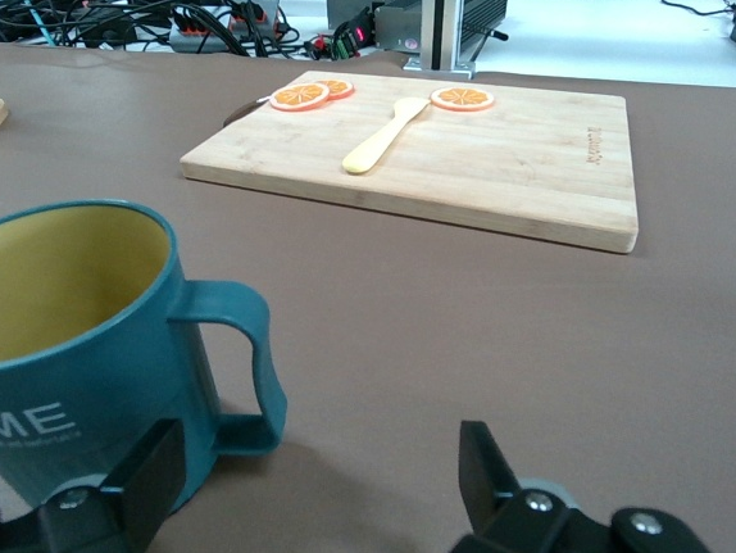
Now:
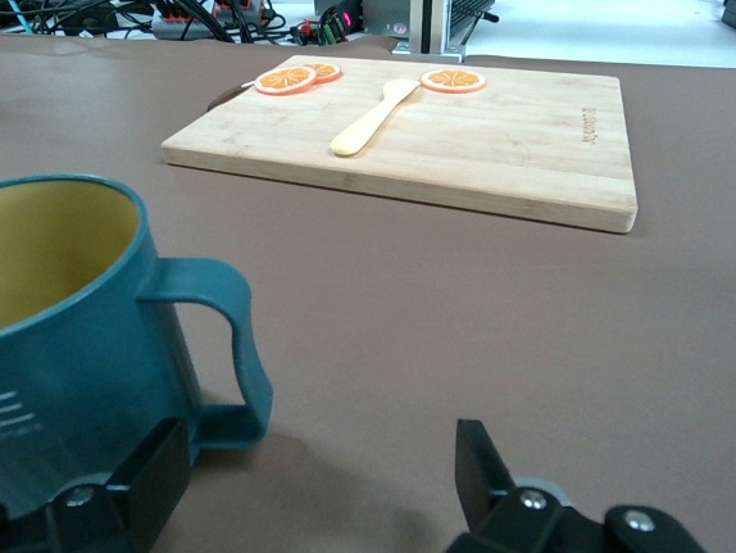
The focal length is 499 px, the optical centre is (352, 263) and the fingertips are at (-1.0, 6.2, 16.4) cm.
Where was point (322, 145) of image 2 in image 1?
[334, 162]
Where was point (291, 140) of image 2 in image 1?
[305, 157]
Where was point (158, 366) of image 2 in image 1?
[183, 379]
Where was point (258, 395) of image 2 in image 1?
[274, 407]
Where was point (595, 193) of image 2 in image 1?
[598, 214]
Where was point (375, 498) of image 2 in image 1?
[381, 505]
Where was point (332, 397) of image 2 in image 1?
[342, 408]
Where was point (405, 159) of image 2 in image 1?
[415, 178]
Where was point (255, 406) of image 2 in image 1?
[271, 416]
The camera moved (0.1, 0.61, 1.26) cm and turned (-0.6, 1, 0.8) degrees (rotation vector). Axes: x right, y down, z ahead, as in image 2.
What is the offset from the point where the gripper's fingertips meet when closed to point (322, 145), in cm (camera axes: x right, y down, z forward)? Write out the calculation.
Same point in image 1: (334, 162)
Lens distortion: small
Corrected for the turn = (334, 162) rotated by (0.6, -1, -0.8) degrees = (324, 157)
Disparity in y = 157 − 145 = 12 px
Pixels from centre = 157 − 263 = -106 px
Depth = (focal length × move down − pixels from centre × move ahead) ÷ disparity = (499 × 0.61 − (-106) × 1.26) ÷ 12 = (304.39 − (-133.56)) ÷ 12 = 437.95 ÷ 12 = 36.5 cm
Right of the camera = (x − centre x) × depth ÷ focal length = (322 − 352) × 36.5 ÷ 499 = -2.2 cm
Down from the camera = (y − centre y) × depth ÷ focal length = (145 − 263) × 36.5 ÷ 499 = -8.6 cm
Offset = (right, down, depth) − fingertips = (-2.2, -8.6, 36.5) − (-1.0, 6.2, 16.4) = (-1.2, -14.8, 20.1) cm
Between the fingers? no
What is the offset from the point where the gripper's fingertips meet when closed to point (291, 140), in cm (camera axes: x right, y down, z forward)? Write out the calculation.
Same point in image 1: (305, 157)
Lens distortion: small
Corrected for the turn = (305, 157) rotated by (0.6, -1, -0.8) degrees = (295, 152)
Disparity in y = 152 − 140 = 12 px
Pixels from centre = 152 − 263 = -111 px
Depth = (focal length × move down − pixels from centre × move ahead) ÷ disparity = (499 × 0.61 − (-111) × 1.26) ÷ 12 = (304.39 − (-139.86)) ÷ 12 = 444.25 ÷ 12 = 37.0 cm
Right of the camera = (x − centre x) × depth ÷ focal length = (291 − 352) × 37.0 ÷ 499 = -4.5 cm
Down from the camera = (y − centre y) × depth ÷ focal length = (140 − 263) × 37.0 ÷ 499 = -9.1 cm
Offset = (right, down, depth) − fingertips = (-4.5, -9.1, 37.0) − (-1.0, 6.2, 16.4) = (-3.5, -15.3, 20.6) cm
Between the fingers? no
